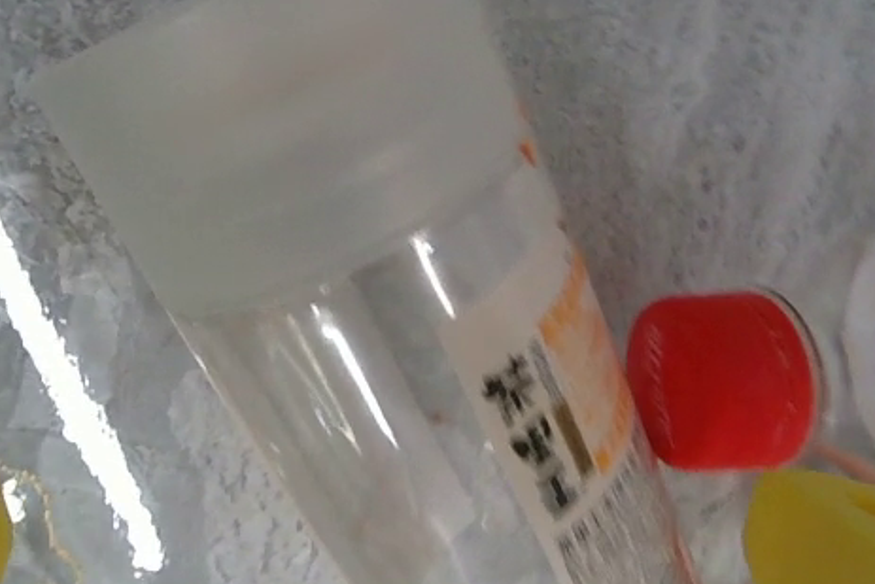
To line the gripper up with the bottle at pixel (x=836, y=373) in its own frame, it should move 10.8 centimetres to the right and 3.2 centimetres down.
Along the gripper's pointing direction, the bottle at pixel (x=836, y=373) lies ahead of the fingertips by 7.3 centimetres.
